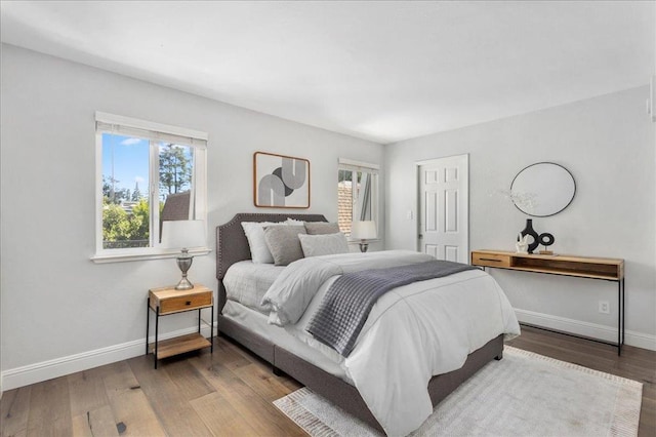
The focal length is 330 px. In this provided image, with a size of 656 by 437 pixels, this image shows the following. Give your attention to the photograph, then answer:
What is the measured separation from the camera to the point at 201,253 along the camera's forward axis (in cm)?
326

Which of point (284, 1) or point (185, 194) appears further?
point (185, 194)

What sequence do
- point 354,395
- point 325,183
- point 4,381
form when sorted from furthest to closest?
point 325,183
point 4,381
point 354,395

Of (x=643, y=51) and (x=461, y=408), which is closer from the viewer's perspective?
(x=461, y=408)

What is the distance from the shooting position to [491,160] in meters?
4.11

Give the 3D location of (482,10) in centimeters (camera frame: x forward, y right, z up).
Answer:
(196, 92, 124)

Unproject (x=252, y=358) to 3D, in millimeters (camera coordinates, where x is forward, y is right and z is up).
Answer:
(2809, -644, -1196)

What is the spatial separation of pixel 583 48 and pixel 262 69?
2.41 meters

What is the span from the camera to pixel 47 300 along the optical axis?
8.07 ft

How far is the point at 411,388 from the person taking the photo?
166 centimetres

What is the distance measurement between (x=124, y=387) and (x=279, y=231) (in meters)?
1.70

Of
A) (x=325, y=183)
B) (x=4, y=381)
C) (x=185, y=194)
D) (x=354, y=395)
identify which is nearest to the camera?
(x=354, y=395)

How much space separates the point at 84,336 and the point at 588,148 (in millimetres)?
4954

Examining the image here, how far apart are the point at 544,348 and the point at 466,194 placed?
6.59 ft

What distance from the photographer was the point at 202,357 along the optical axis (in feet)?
9.29

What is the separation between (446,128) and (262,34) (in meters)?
3.04

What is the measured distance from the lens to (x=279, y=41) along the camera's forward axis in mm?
2293

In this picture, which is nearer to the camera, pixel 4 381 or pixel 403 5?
pixel 403 5

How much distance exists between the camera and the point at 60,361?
248 centimetres

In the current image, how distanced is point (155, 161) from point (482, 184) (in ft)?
12.3

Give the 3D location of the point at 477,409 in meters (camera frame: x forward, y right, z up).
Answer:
(2.03, 0.92, -1.18)

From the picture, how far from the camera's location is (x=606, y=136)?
129 inches

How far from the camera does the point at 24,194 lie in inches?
93.5
